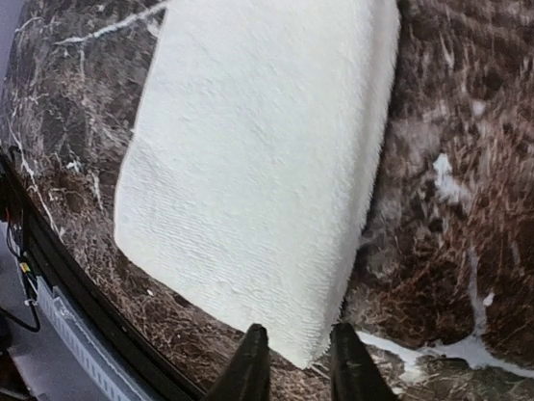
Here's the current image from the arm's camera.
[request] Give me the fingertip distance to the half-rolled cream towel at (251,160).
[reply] 70 mm.
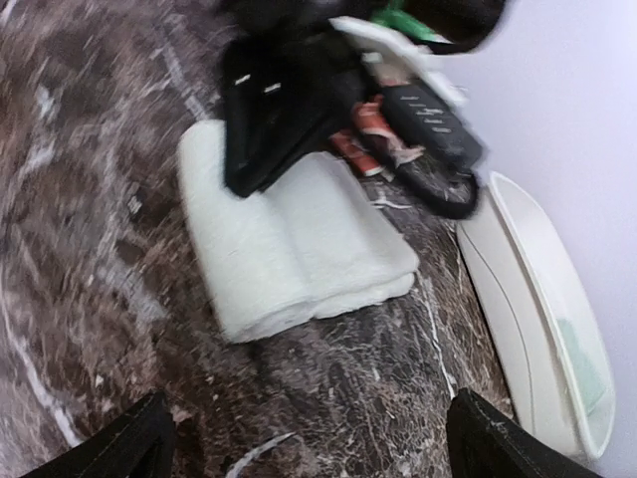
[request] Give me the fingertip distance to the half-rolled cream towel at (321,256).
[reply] 127 mm.
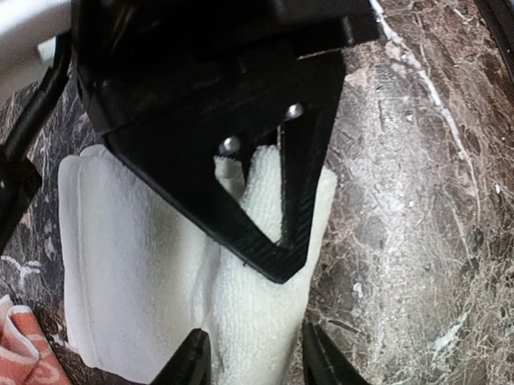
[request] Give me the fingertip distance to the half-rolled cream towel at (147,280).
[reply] 67 mm.
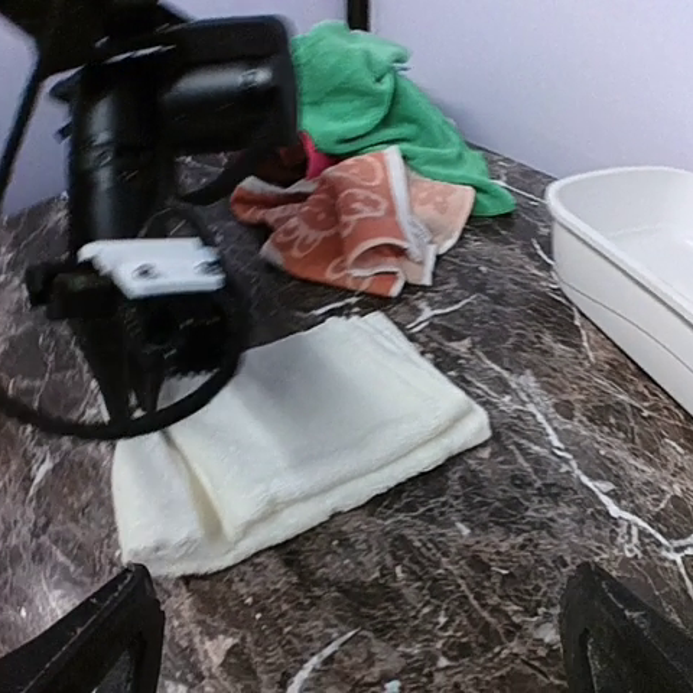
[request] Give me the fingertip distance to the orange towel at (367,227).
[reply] 298 mm.
